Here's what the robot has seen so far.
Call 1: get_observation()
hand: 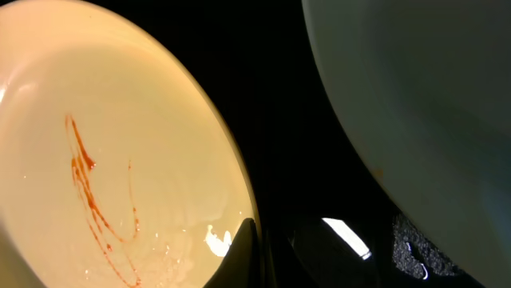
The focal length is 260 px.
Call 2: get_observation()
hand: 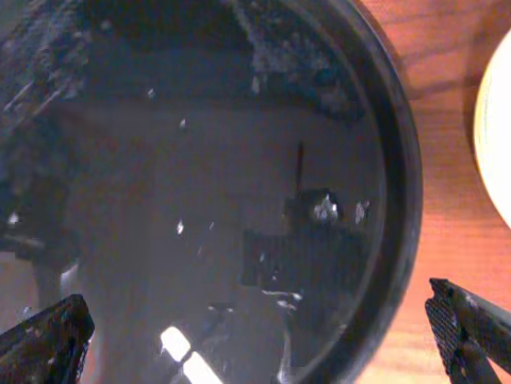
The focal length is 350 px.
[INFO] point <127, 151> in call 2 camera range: 9.4 inches.
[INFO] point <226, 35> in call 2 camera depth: 9.2 inches.
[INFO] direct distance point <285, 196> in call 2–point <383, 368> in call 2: 4.8 inches.
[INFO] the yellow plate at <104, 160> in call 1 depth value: 4.5 inches.
